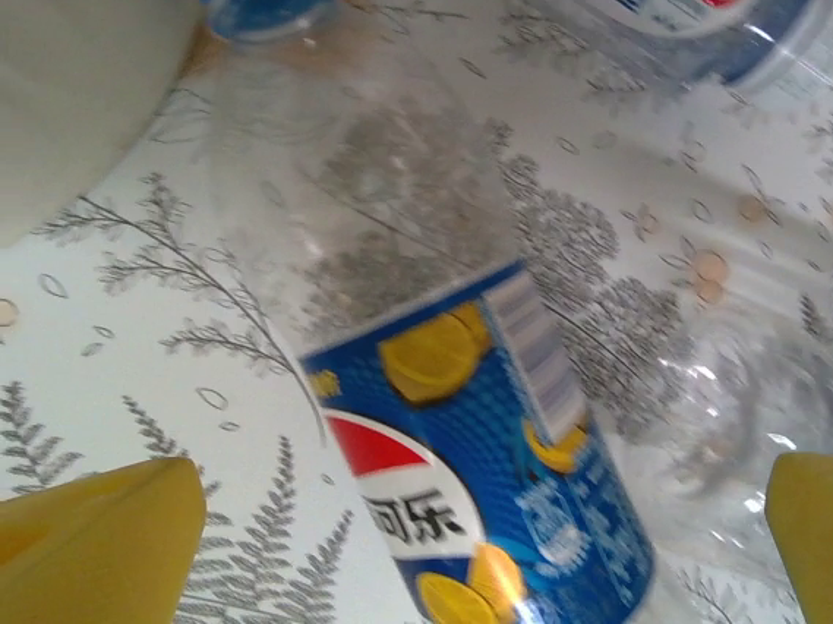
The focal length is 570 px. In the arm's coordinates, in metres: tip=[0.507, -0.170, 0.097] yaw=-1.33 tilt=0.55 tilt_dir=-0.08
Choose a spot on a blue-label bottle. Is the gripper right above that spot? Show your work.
Blue-label bottle: at (469, 494)
Spot straight below the gripper: (469, 459)
Error right in the picture: about -0.001 m
Error up in the picture: about -0.007 m
Picture right, in the arm's axes = (cos(yaw), sin(yaw)) = (cos(-1.33), sin(-1.33)) = (0.238, -0.971)
Picture up, in the arm's axes = (-sin(yaw), cos(yaw)) = (0.971, 0.238)
Move = error right * picture right + error up * picture up = -0.001 * (0.238, -0.971) + (-0.007) * (0.971, 0.238) = (-0.007, -0.001) m
Goal = tip + move = (0.507, -0.170) + (-0.007, -0.001) = (0.500, -0.171) m
Length of the move = sqrt((-0.007)^2 + (-0.001)^2) = 0.007 m
Lined up (within 0.02 m)? 0.007 < 0.02, so yes
